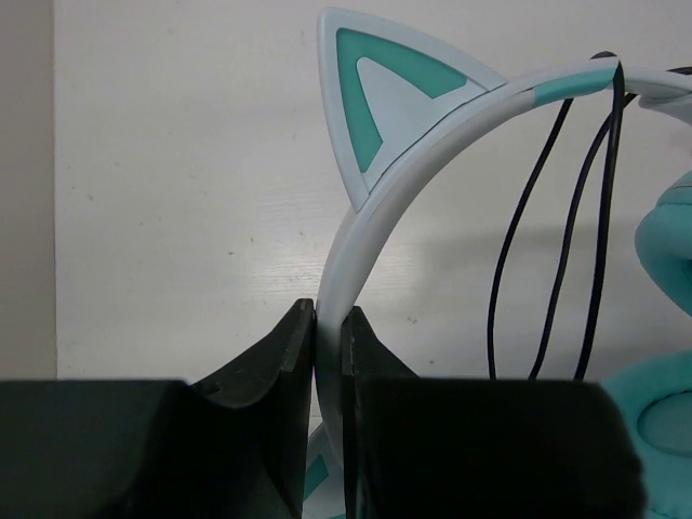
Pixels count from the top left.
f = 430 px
Query: Depth check: which is nearer the camera, the point at [616, 244] or the point at [545, 97]?
Result: The point at [545, 97] is closer to the camera.
Query: Which has more distance from the camera: the point at [535, 135] or the point at [421, 88]?
Result: It's the point at [535, 135].
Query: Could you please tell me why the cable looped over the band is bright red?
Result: It isn't red; the cable is black.
Query: Please report the distance between the lens and the whitish headband at [368, 227]. (Unit: m)
Result: About 0.121m from the camera.
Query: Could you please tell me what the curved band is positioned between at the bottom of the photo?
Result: The black gripper's two fingers.
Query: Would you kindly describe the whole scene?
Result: A black gripper is around a white and teal headband with a pointed cat-ear shape, which lies over a whitish surface with small dark specks. A black cable is looped over the band, and soft teal cushioned parts are visible at the right edge.
